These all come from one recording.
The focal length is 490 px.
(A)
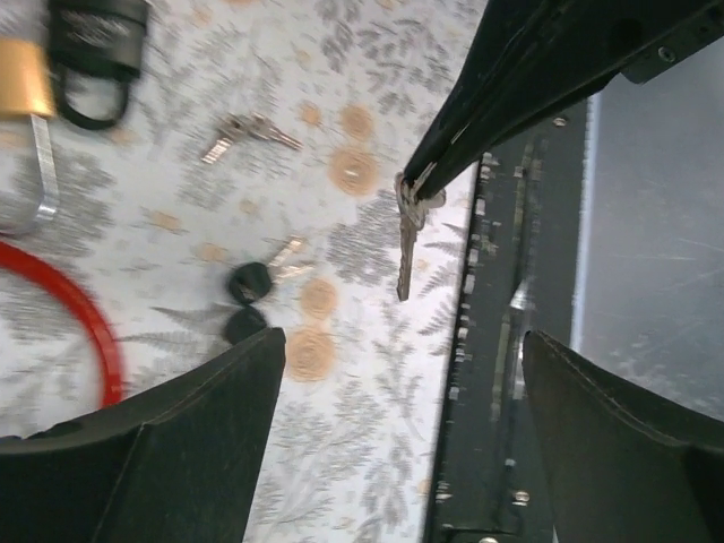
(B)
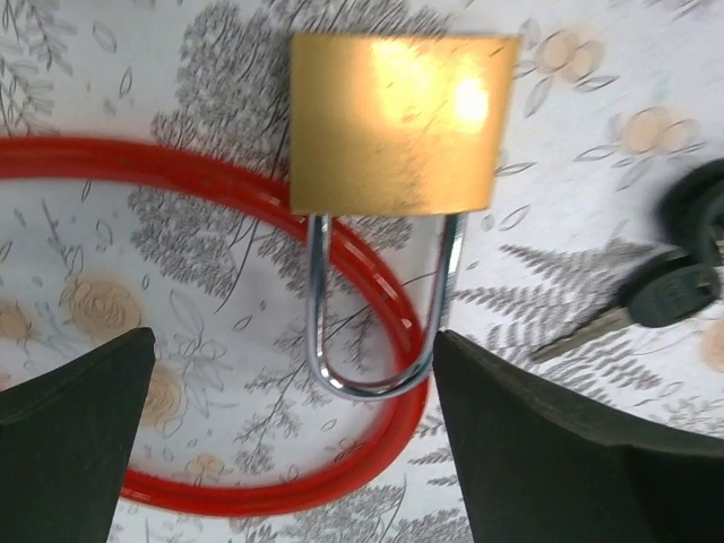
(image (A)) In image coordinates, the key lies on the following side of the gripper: left.
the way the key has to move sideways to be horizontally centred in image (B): left.
